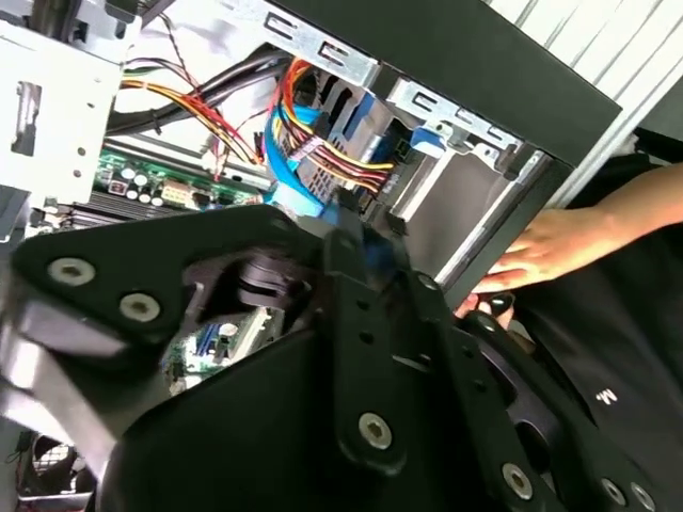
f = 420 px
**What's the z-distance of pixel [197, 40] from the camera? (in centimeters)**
28.6 centimeters.

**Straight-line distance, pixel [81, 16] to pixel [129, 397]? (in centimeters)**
23.1 centimeters.

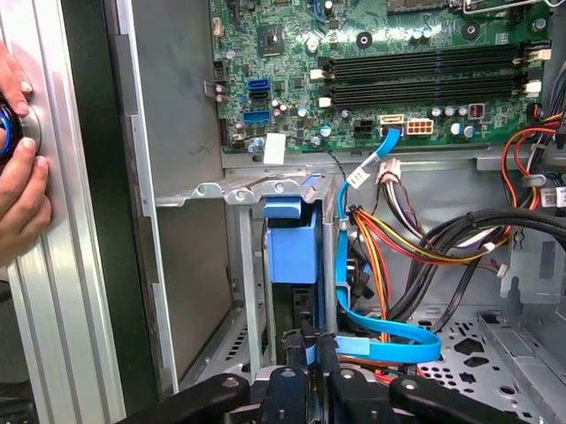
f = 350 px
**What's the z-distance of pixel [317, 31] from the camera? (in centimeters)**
26.6 centimeters.

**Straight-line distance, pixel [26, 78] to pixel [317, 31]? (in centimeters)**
28.3 centimeters.

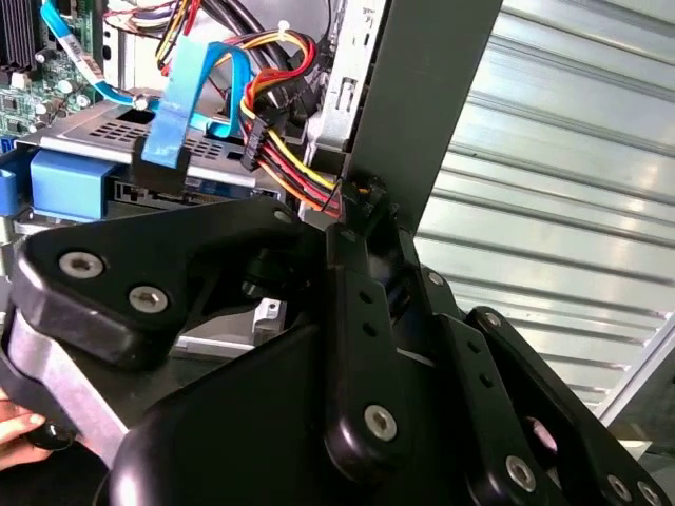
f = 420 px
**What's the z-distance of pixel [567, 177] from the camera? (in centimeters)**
35.7 centimeters.

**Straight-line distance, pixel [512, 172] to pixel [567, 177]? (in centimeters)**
5.2 centimeters.

